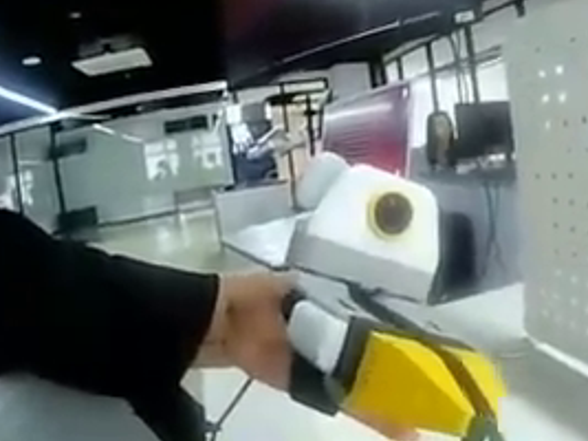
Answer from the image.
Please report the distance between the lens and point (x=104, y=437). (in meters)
0.267 m, roughly.
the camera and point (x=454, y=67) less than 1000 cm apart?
Yes
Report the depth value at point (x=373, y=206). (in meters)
Point (x=373, y=206) sits about 0.244 m away.
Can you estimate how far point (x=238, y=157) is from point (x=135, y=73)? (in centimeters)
That's roughly 170.4 cm.
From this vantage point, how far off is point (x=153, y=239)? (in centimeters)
Maybe 532.8 cm.
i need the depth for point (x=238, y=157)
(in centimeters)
Point (x=238, y=157) sits about 515.1 cm away.
